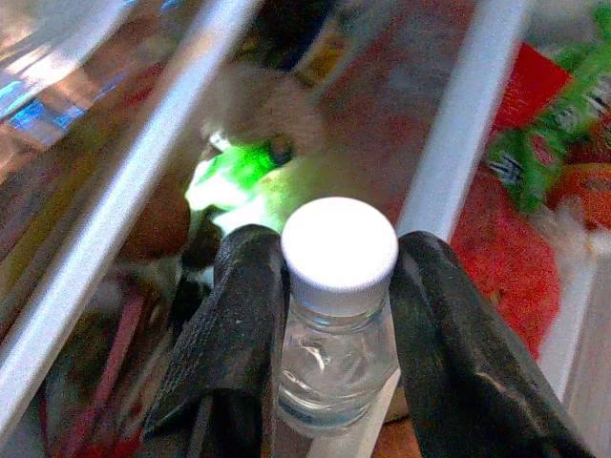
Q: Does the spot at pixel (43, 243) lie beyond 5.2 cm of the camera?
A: yes
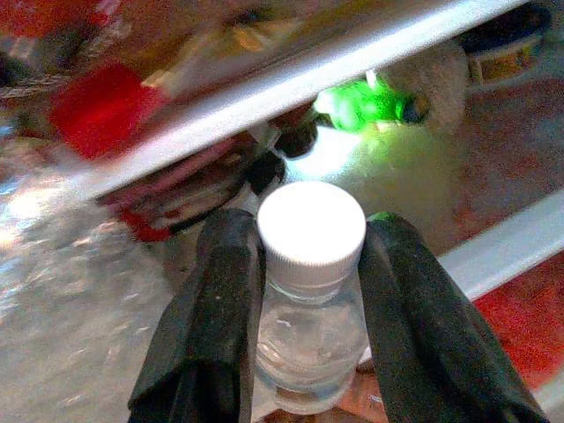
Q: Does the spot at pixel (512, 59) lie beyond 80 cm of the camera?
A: no
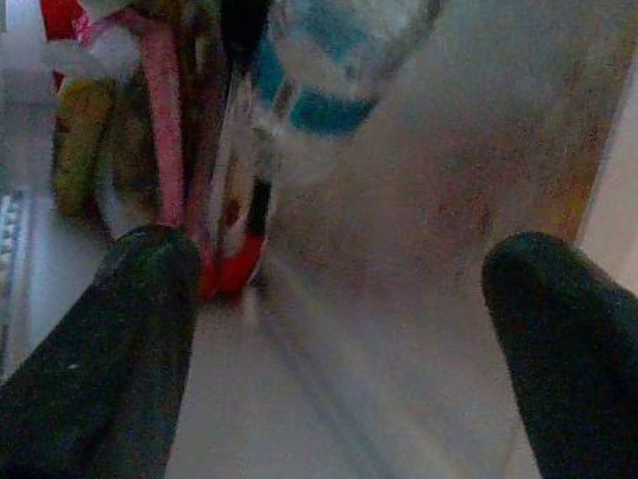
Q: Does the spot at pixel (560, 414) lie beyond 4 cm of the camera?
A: yes
